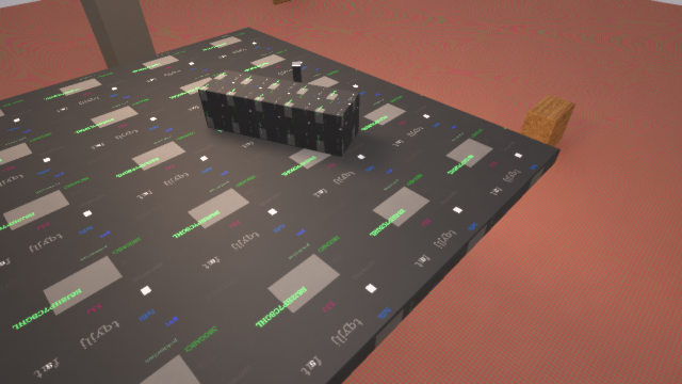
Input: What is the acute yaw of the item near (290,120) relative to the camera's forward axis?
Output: About 68°
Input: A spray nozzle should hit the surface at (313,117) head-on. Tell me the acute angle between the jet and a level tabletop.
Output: About 0°
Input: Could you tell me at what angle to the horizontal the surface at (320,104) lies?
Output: About 0°
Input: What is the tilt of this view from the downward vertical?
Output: About 49°
